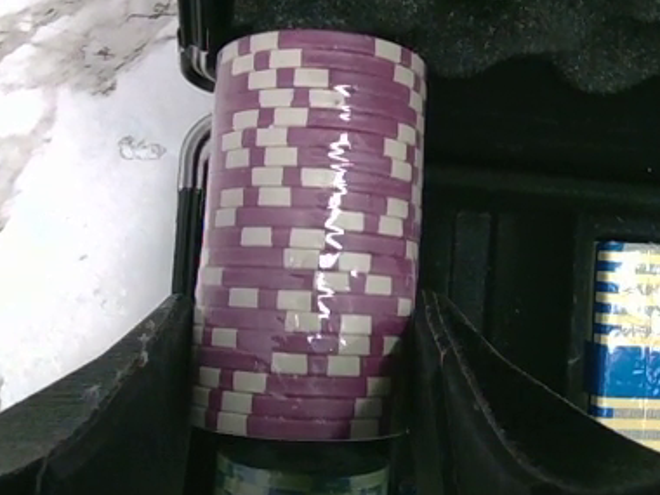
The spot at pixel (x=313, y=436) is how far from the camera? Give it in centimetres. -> 12.0
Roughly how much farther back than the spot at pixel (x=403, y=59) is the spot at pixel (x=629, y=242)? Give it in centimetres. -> 5.9
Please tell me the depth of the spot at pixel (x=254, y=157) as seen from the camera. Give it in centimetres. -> 12.3
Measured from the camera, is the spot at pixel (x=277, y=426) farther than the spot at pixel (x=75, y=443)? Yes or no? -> yes
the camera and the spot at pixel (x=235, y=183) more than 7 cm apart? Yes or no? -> yes
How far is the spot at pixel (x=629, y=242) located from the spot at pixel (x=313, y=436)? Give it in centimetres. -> 10.7
